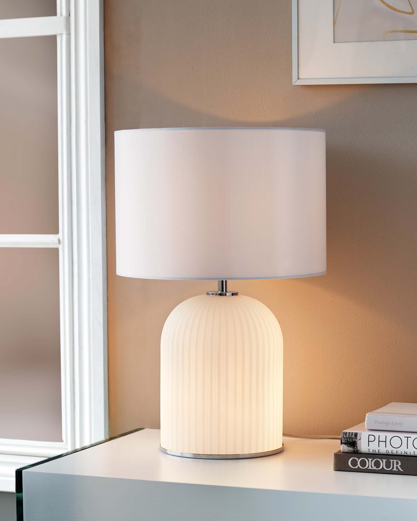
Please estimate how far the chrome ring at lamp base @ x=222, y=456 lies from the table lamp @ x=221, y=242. 0.32 meters.
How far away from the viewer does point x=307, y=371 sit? 1.58 meters.
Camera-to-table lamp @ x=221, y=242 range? 1.32 meters.
